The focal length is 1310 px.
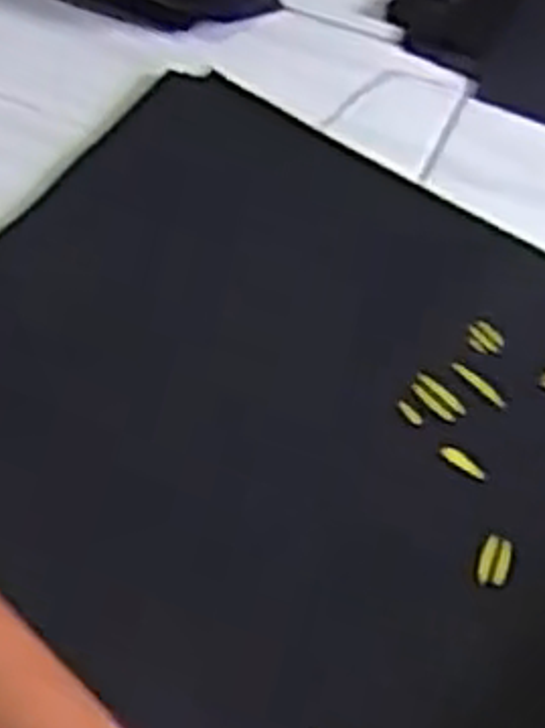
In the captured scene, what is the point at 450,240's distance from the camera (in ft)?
2.54

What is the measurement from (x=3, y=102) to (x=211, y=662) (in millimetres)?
401

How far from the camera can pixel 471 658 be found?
2.095 feet

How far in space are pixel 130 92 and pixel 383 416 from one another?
28.8 centimetres

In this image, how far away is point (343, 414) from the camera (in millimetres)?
736

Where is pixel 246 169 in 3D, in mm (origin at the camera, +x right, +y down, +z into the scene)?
(-16, -120, 807)

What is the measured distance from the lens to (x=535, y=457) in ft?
2.31

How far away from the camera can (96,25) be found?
2.869ft

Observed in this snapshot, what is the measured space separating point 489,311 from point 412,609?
0.18 meters

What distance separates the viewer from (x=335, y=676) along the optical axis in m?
0.62

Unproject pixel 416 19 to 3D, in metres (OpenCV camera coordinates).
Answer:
(0.105, -0.249, 0.941)

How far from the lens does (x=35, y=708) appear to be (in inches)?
16.61

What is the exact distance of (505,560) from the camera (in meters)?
0.67

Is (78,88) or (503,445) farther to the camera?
(78,88)

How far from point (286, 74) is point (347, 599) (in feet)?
1.18

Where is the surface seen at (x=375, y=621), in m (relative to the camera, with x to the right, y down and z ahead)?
(0.047, 0.118, 0.643)

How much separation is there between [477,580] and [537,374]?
5.05 inches

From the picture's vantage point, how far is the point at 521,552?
672 millimetres

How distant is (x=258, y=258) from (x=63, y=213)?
0.12 metres
